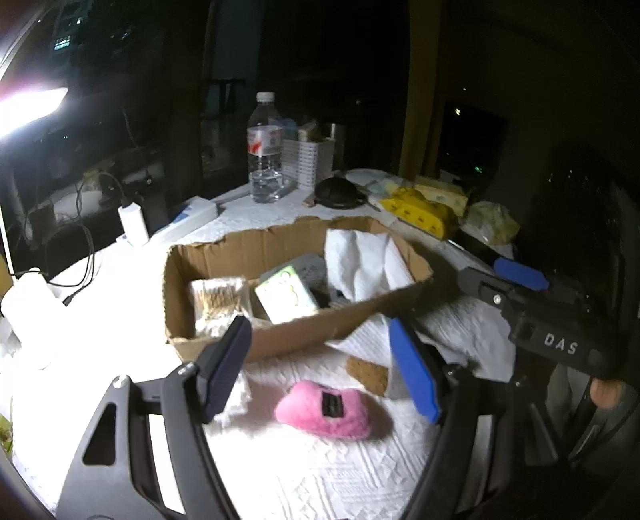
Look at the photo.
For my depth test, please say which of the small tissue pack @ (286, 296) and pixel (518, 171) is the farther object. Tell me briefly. Farther: pixel (518, 171)
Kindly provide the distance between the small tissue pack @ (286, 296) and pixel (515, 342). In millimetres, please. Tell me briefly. Somewhere around 189 millimetres.
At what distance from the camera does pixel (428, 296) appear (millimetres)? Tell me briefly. 307 millimetres.
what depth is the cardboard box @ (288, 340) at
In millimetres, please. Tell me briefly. Looks like 202 millimetres.
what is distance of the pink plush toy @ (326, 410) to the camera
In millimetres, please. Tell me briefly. Approximately 154 millimetres.
